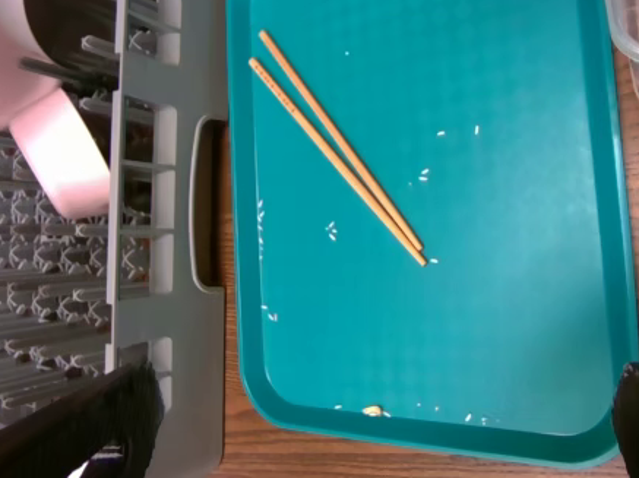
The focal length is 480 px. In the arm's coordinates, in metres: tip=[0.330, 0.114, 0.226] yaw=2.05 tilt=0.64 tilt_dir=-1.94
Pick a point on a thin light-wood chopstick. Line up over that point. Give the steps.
Thin light-wood chopstick: at (261, 70)
Where the gripper would land: (546, 282)
Error right in the picture ≈ -0.237 m
Error up in the picture ≈ 0.171 m
Picture right, in the arm's axes = (cos(yaw), sin(yaw)) = (cos(2.05), sin(2.05)) = (-0.461, 0.887)
Picture up, in the arm's axes = (-sin(yaw), cos(yaw)) = (-0.887, -0.461)
Move = error right * picture right + error up * picture up = -0.237 * (-0.461, 0.887) + 0.171 * (-0.887, -0.461) = (-0.042, -0.289) m
Goal = tip + move = (0.330, 0.114) + (-0.042, -0.289) = (0.288, -0.175) m
Distance to move = sqrt((-0.042)^2 + (-0.289)^2) = 0.292 m
Lined up before moving (within 0.02 m)? 0.292 >= 0.02, so no
